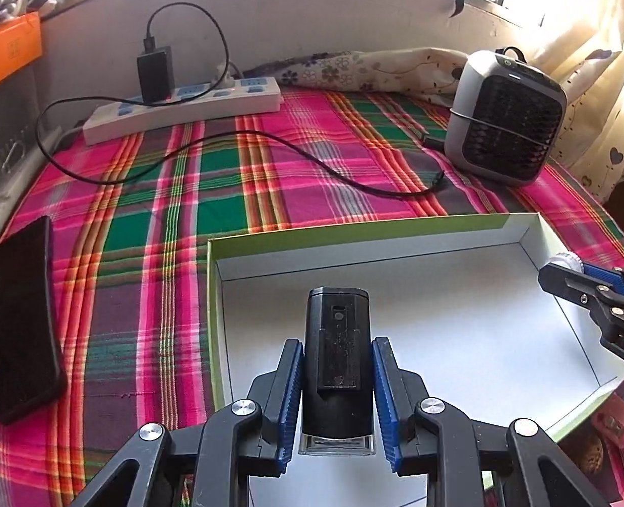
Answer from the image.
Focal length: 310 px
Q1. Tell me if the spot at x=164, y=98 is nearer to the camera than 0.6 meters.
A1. Yes

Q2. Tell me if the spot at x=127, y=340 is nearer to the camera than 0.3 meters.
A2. Yes

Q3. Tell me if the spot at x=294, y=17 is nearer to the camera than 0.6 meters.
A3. Yes

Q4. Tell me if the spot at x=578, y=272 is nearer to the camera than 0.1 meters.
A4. No

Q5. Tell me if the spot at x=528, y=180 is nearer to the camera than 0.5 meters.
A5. Yes

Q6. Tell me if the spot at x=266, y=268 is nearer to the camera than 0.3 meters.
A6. Yes

